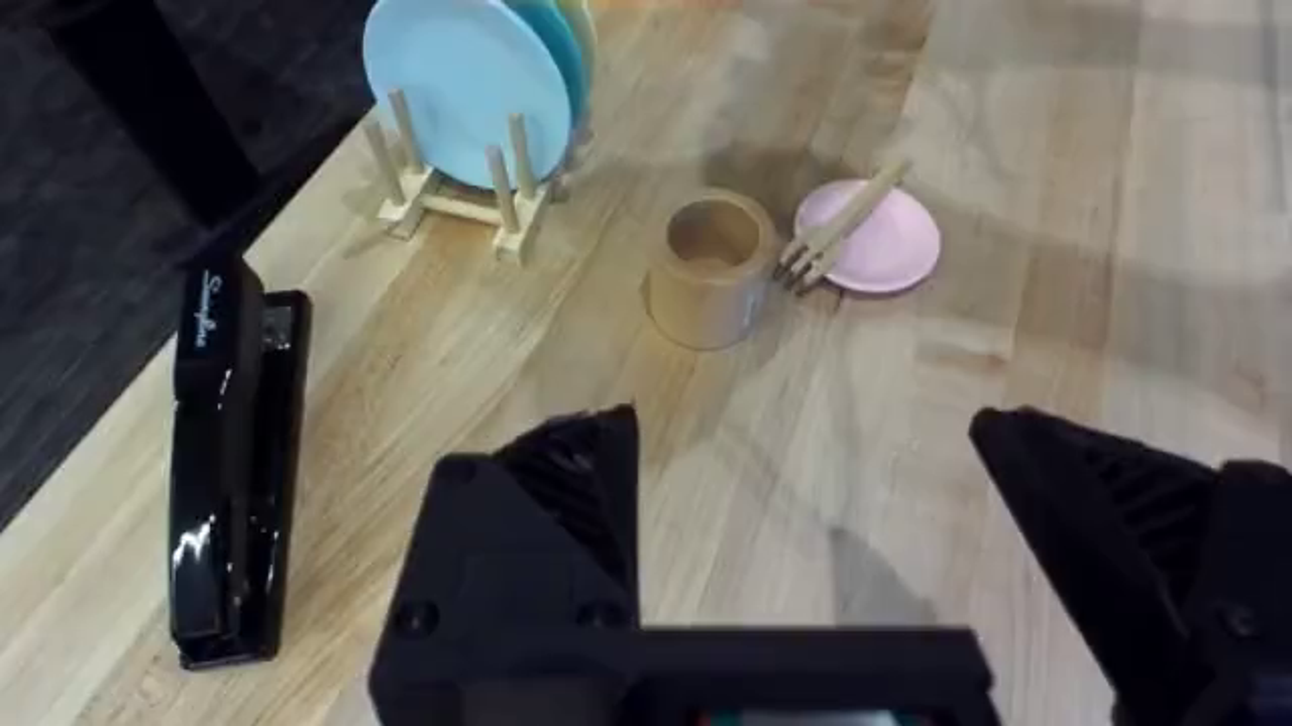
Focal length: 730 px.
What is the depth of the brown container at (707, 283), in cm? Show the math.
Physical size ~ 7.9 cm
Edge pixels: (685, 346), (736, 194)
Apparent size = sqrt((736 - 685)**2 + (346 - 194)**2) = 160 px
Distance = focal length * physical size / apparent size = 730 * 7.9 / 160 = 36.0 cm
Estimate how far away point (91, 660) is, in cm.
30.3
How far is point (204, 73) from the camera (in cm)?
157.9
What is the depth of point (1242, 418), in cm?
36.3
